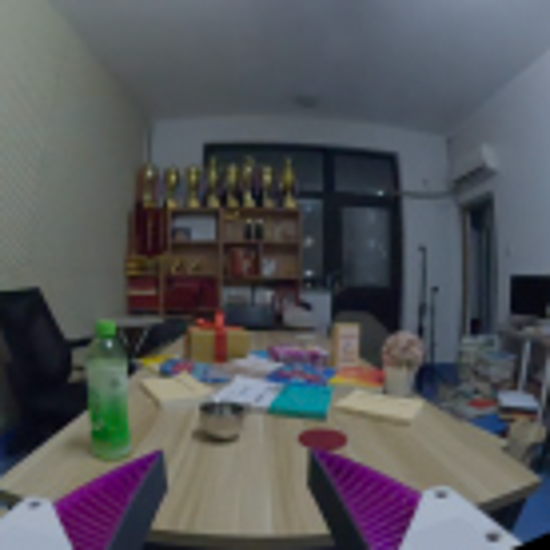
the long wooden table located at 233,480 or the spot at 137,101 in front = long wooden table located at 233,480
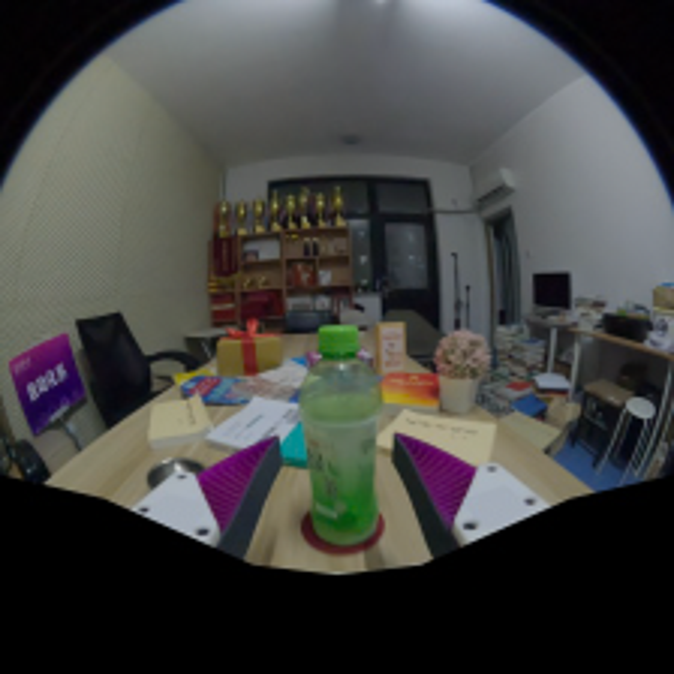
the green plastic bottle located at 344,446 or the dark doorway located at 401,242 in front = green plastic bottle
